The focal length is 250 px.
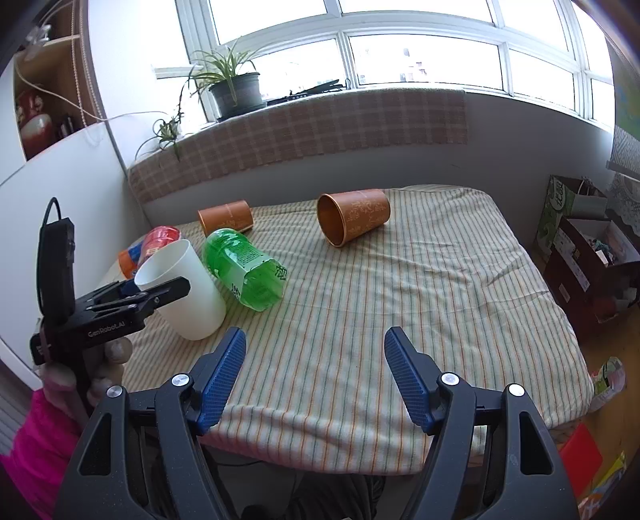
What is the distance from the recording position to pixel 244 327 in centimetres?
25.8

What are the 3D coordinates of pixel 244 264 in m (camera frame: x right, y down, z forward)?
(-0.073, -0.002, 0.244)

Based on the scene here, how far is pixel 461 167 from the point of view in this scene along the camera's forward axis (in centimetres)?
45.9

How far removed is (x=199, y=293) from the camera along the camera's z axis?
228 millimetres

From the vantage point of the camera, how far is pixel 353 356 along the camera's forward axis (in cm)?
20.5

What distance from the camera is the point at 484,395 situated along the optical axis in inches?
2.49

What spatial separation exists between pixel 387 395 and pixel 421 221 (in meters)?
0.246

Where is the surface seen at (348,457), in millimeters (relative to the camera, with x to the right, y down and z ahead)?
(24, 137, 137)

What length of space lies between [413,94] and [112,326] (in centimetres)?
58.1

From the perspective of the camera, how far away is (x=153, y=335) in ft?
0.881

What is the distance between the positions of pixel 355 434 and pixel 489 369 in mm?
122

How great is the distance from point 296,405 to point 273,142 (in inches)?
19.98

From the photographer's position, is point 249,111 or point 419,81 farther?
point 419,81

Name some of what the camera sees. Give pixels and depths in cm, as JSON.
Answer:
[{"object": "cup", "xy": [196, 309], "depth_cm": 22.8}, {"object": "striped cloth", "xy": [400, 304], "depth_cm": 23.5}, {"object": "green bottle", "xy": [243, 272], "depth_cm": 23.6}]

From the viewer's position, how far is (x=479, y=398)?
0.062 m

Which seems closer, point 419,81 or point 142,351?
point 142,351

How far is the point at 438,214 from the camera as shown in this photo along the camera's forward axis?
1.074ft

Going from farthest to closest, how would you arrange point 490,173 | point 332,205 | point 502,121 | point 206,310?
point 490,173, point 502,121, point 332,205, point 206,310
